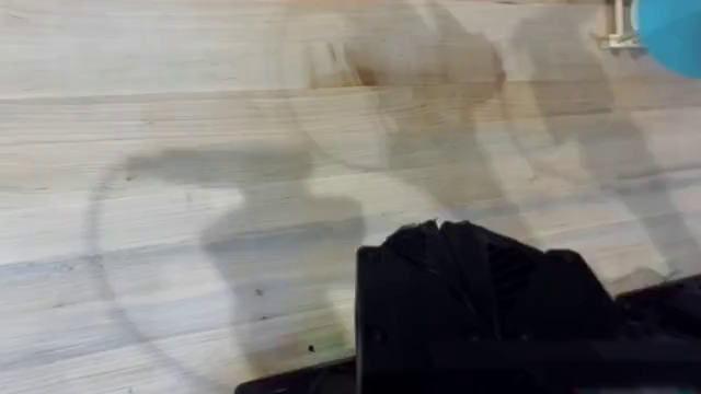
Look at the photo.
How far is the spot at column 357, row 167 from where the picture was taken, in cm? 42.7 cm
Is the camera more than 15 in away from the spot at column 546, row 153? yes
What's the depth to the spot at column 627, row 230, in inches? 21.3 in
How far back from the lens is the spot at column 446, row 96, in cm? 45.3 cm
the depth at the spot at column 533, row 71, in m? 0.486 m
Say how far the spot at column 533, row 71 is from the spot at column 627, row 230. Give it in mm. 255 mm
